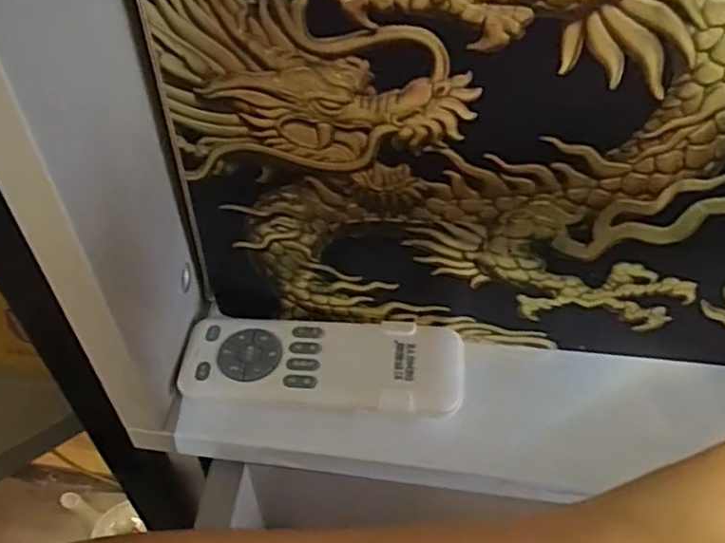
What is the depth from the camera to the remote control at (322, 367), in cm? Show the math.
Edge pixels: (182, 357), (465, 375)
True size across the view ≈ 12.9 cm
Size in the image = sqrt((465 - 182)^2 + (375 - 357)^2) = 284 px
Focal length ≈ 690 px
Distance from the camera = focal length * true size / size in the image = 690 * 12.9 / 284 = 31.3 cm
